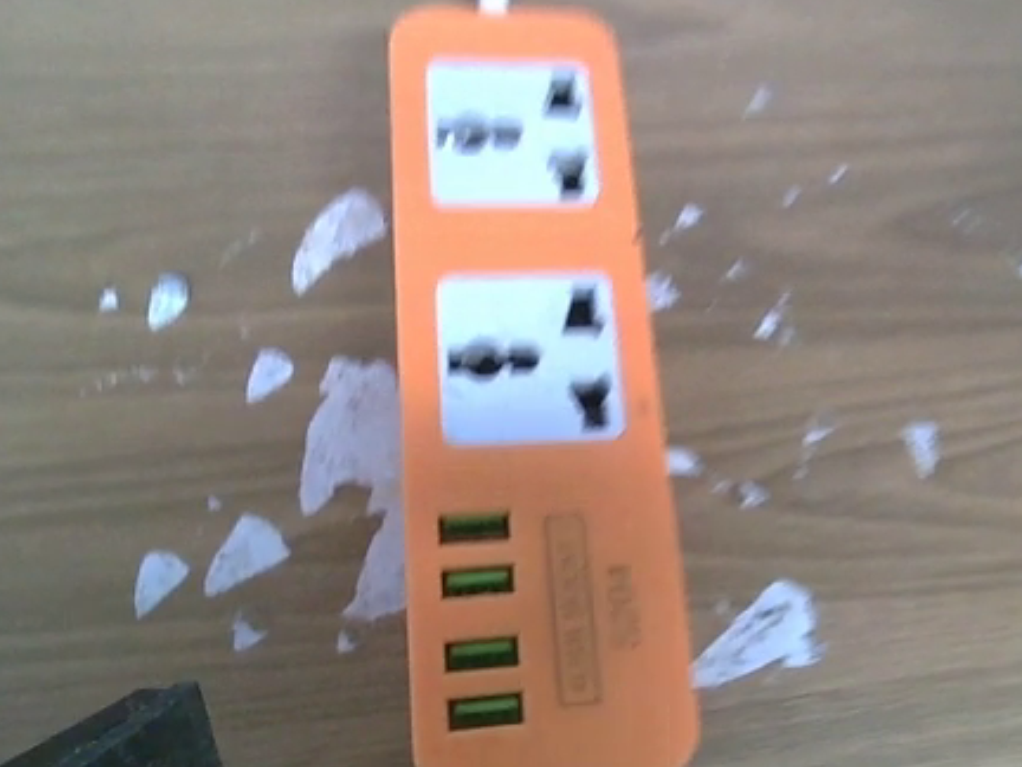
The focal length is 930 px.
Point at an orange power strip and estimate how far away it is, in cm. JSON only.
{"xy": [545, 569], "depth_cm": 16.4}
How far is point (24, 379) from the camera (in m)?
0.19
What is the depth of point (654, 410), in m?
0.18
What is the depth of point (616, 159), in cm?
19.3
